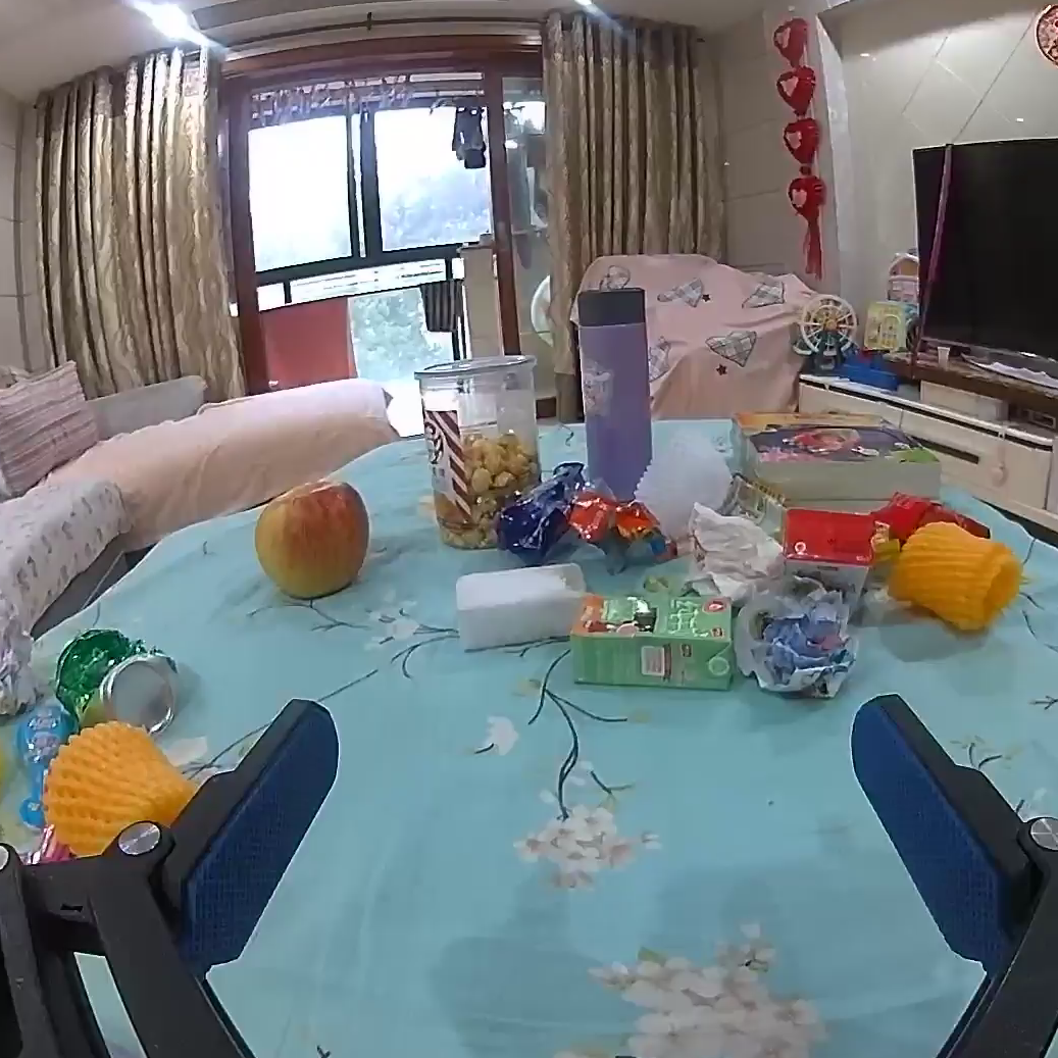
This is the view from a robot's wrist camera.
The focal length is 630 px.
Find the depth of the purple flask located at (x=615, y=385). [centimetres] 53
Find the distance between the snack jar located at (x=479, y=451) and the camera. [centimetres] 47
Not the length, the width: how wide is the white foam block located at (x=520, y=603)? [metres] 0.05
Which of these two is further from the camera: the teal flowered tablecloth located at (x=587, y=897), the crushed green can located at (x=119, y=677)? crushed green can
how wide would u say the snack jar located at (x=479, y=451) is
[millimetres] 86
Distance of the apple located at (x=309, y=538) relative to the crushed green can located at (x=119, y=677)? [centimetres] 17
